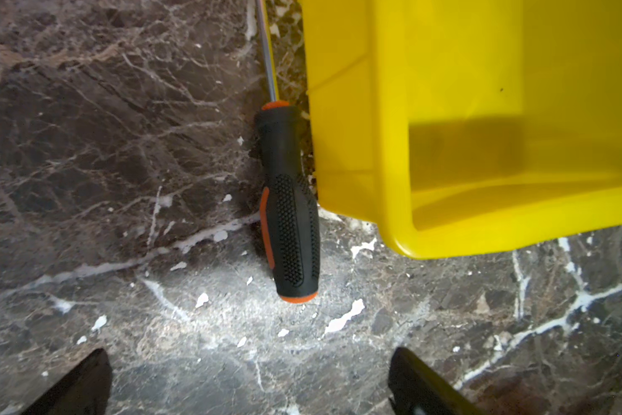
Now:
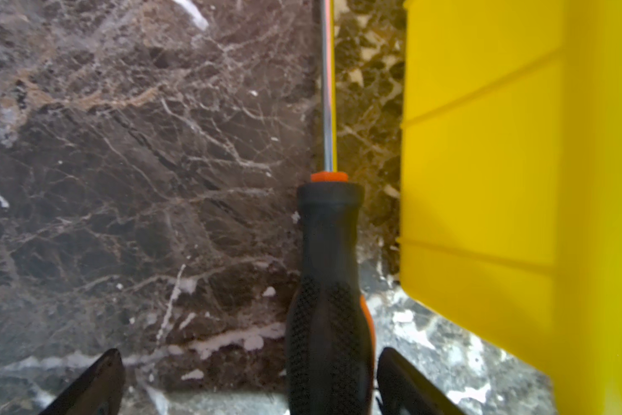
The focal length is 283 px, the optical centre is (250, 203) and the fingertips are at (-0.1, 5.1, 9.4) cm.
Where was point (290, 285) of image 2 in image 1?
[242, 191]
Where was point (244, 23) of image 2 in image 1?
out of view
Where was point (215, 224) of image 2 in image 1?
[180, 152]
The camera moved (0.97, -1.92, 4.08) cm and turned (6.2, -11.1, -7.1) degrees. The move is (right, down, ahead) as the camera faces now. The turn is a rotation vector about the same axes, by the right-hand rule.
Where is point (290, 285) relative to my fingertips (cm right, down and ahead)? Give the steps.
In image 1: (242, 191)
Lens distortion: small, but non-square pixels can throw off triangulation
Estimated depth ≈ 11.6 cm
Right of the camera ≈ 1.7 cm
Down from the camera ≈ 3.2 cm
Offset = (right, down, depth) - fingertips = (1.7, 3.2, 11.6) - (-0.1, 5.1, 9.4) = (1.8, -1.9, 2.2) cm
Between the fingers? no
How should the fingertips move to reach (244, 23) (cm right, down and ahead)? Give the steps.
In image 1: out of view, so can't triangulate
Estimated depth ≈ 11.7 cm
Right of the camera ≈ -0.2 cm
Down from the camera ≈ -7.0 cm
Offset = (right, down, depth) - fingertips = (-0.2, -7.0, 11.7) - (-0.1, 5.1, 9.4) = (-0.1, -12.1, 2.3) cm
Between the fingers? no
